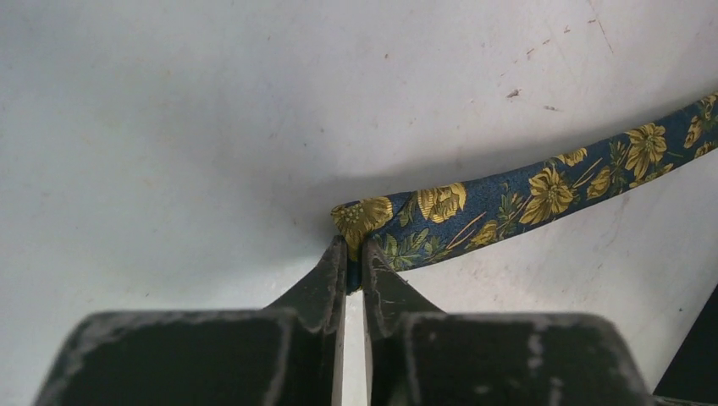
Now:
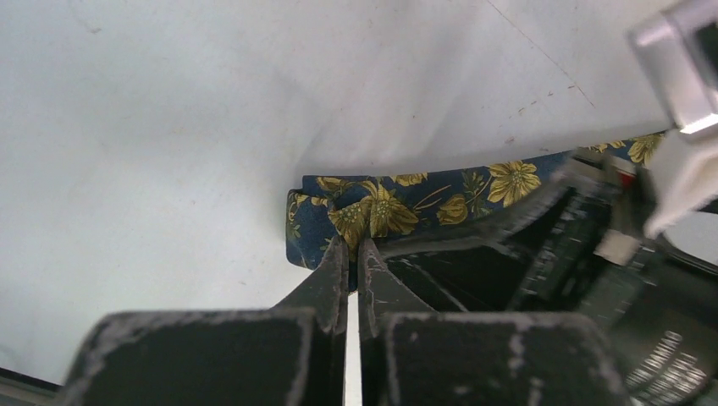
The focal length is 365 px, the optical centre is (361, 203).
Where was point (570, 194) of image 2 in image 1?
moved
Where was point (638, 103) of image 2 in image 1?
[656, 49]
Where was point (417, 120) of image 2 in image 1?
[393, 61]
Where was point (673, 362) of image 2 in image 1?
out of view
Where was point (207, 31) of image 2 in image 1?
out of view
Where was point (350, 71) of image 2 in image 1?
out of view
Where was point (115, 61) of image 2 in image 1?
out of view
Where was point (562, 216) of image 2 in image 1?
moved
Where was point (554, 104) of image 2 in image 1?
[569, 45]
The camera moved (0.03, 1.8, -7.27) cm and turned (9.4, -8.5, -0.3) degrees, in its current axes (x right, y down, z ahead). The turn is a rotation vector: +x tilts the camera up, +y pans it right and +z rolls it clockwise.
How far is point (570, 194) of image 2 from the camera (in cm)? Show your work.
In image 1: it moved, so can't triangulate
Depth by eye ≈ 11.9 cm
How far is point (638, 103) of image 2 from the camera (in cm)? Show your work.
In image 1: (656, 49)
Lens distortion: small
With the camera's turn undone = (656, 49) rotated by (-9.4, 8.5, 0.3) degrees = (737, 101)
Parallax in x = 737 − 638 = 99 px
Pixels from centre = 737 − 361 = 376 px
Depth = (focal length × move right − pixels from centre × move ahead) / parallax = (365 × 0.03 − 376 × (-7.27)) / 99 = (10.95 − (-2733.52)) / 99 = 2744.47 / 99 = 27.7 cm
